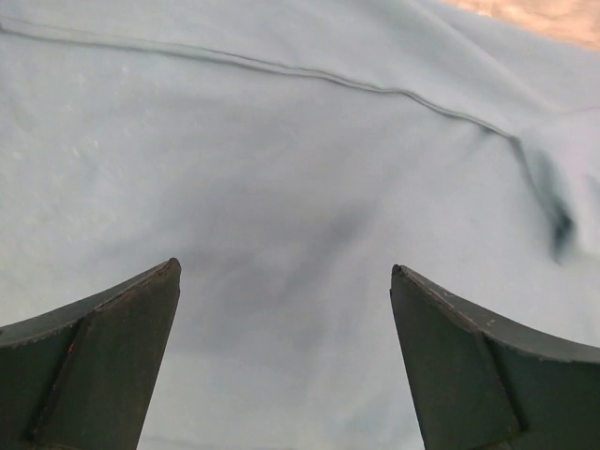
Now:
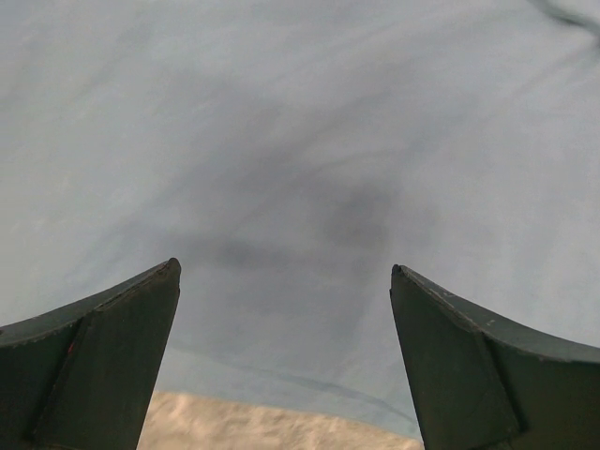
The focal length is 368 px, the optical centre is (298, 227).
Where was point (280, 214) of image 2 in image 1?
[225, 305]
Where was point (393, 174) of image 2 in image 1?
[321, 257]
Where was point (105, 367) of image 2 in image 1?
on the gripper
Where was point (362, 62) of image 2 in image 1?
[283, 169]
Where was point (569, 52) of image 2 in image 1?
[455, 140]
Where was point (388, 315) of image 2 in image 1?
[333, 379]
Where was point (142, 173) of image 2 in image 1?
[96, 287]
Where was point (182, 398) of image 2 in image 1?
out of view
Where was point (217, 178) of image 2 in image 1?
hidden
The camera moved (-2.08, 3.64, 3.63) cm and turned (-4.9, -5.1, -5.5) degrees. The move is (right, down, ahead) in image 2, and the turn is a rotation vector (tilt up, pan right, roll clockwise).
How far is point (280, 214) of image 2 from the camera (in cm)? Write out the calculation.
Match in image 1: (225, 305)
Lens distortion: small
Corrected for the turn = (225, 305) rotated by (4.9, 5.1, 5.5) degrees = (254, 266)
Parallax in y = 266 - 214 = 52 px
Pixels from centre = 266 - 227 = 39 px
Depth = (focal length * move down - pixels from centre * move ahead) / parallax = (368 * 3.64 - 39 * 3.63) / 52 = (1339.52 - 141.57) / 52 = 1197.95 / 52 = 23.0 cm
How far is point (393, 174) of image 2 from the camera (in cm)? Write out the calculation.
Match in image 1: (321, 257)
Lens distortion: small
Corrected for the turn = (321, 257) rotated by (4.9, 5.1, 5.5) degrees = (352, 229)
Parallax in y = 229 - 174 = 55 px
Pixels from centre = 229 - 227 = 2 px
Depth = (focal length * move down - pixels from centre * move ahead) / parallax = (368 * 3.64 - 2 * 3.63) / 55 = (1339.52 - 7.26) / 55 = 1332.26 / 55 = 24.2 cm
